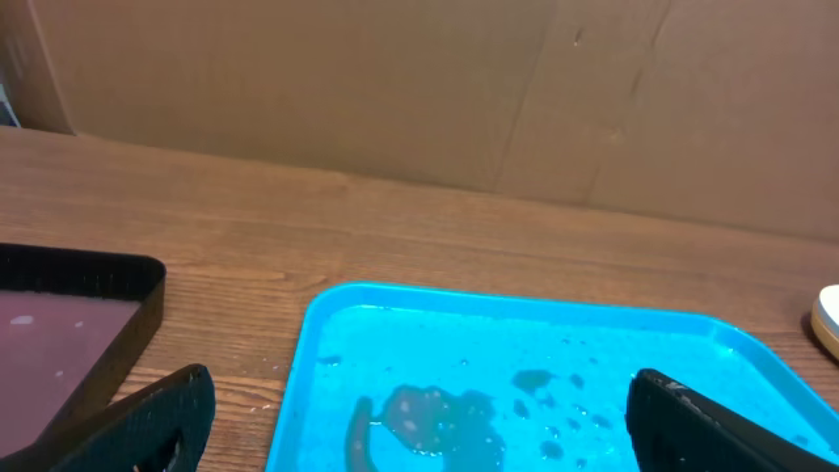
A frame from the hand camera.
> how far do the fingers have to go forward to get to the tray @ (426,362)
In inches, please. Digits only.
6.9
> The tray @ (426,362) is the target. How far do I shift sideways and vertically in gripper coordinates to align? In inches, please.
right 0.2 and down 6.0
